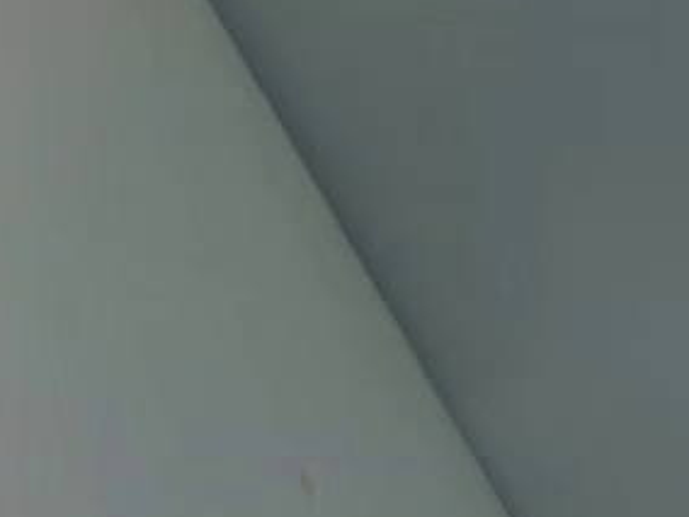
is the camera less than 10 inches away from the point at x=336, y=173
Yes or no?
no
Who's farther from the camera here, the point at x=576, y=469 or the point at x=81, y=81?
the point at x=576, y=469
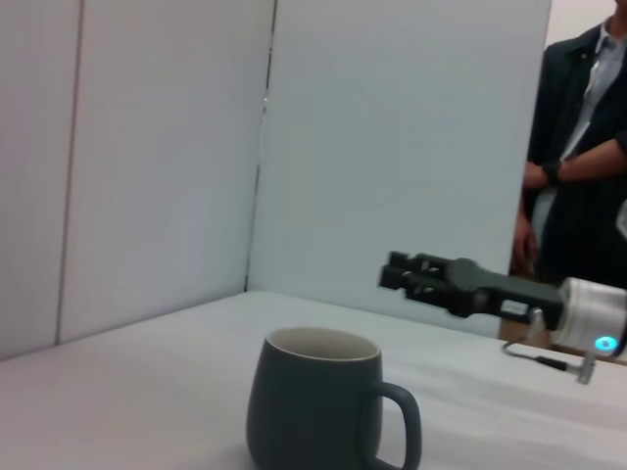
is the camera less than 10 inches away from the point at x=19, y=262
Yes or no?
no
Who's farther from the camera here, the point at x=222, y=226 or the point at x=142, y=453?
the point at x=222, y=226
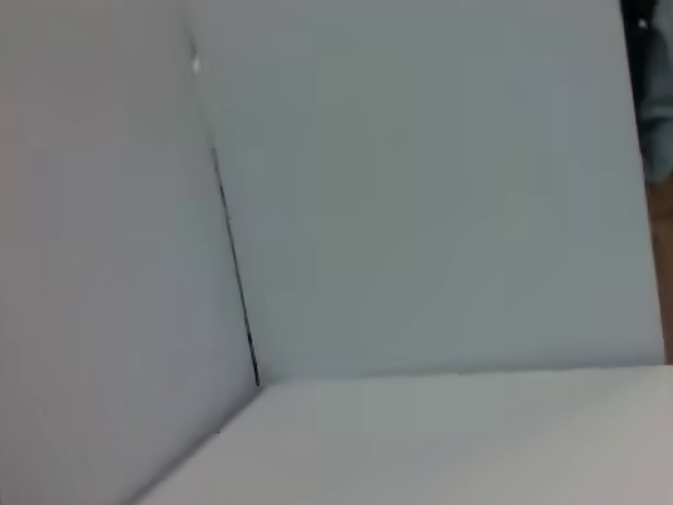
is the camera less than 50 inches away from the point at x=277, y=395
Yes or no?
yes
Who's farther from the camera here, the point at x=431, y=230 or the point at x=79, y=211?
the point at x=431, y=230
